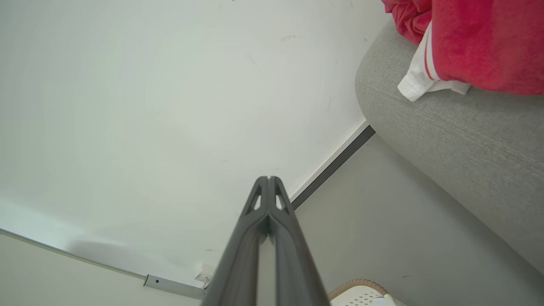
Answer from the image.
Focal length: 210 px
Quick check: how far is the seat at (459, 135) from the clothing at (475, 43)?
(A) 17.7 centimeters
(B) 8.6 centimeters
(B)
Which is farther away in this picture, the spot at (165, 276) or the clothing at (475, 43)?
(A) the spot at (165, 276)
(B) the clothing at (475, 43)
(A)
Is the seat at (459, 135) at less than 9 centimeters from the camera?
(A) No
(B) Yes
(A)
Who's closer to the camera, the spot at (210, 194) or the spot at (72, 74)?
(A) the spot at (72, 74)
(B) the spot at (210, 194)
(A)
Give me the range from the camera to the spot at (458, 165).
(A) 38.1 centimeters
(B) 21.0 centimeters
(B)
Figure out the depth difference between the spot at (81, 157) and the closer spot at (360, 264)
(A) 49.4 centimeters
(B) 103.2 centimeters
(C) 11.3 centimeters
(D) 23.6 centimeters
(C)
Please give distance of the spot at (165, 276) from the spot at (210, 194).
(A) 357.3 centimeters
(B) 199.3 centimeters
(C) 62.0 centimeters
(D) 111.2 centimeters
(C)
